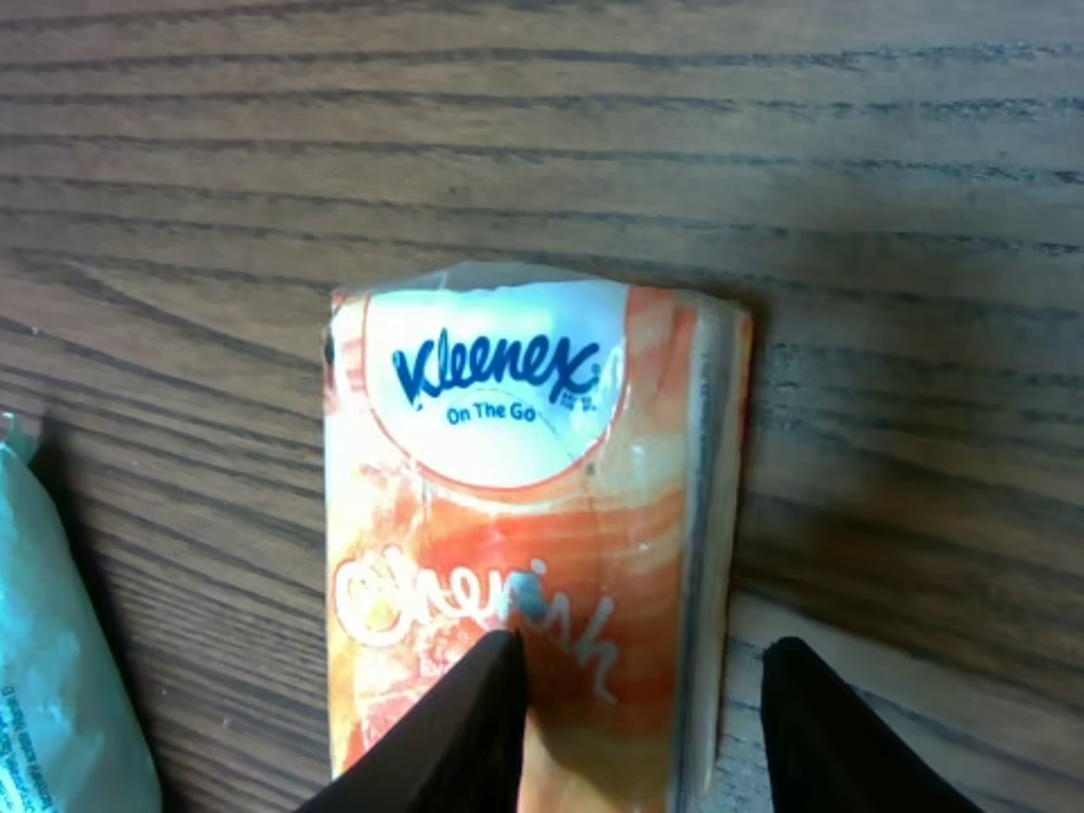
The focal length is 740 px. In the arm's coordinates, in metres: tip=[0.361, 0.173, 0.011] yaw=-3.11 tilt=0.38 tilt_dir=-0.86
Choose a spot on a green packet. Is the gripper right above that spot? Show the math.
Green packet: at (41, 748)
Going straight down, the gripper lands at: (649, 672)
Error right in the image ≈ -0.113 m
Error up in the image ≈ -0.032 m
Image right, in the arm's axes = (cos(yaw), sin(yaw)) = (cos(-3.11), sin(-3.11)) = (-1.000, -0.032)
Image up, in the arm's axes = (-sin(yaw), cos(yaw)) = (0.032, -1.000)
Move = error right × image right + error up × image up = -0.113 × (-1.000, -0.032) + (-0.032) × (0.032, -1.000) = (0.112, 0.036) m
Goal = tip + move = (0.361, 0.173) + (0.112, 0.036) = (0.473, 0.209) m
Distance to move = √(0.112² + 0.036²) = 0.118 m
Lined up (within 0.02 m)? 0.118 ≥ 0.02, so no
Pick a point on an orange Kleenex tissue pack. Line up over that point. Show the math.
Orange Kleenex tissue pack: at (538, 385)
Going straight down, the gripper lands at: (649, 672)
Error right in the image ≈ -0.013 m
Error up in the image ≈ 0.037 m
Image right, in the arm's axes = (cos(yaw), sin(yaw)) = (cos(-3.11), sin(-3.11)) = (-1.000, -0.032)
Image up, in the arm's axes = (-sin(yaw), cos(yaw)) = (0.032, -1.000)
Move = error right × image right + error up × image up = -0.013 × (-1.000, -0.032) + 0.037 × (0.032, -1.000) = (0.014, -0.037) m
Goal = tip + move = (0.361, 0.173) + (0.014, -0.037) = (0.375, 0.136) m
Distance to move = √(0.014² + (-0.037)²) = 0.040 m
Already lined up (within 0.02 m)? 0.040 ≥ 0.02, so no
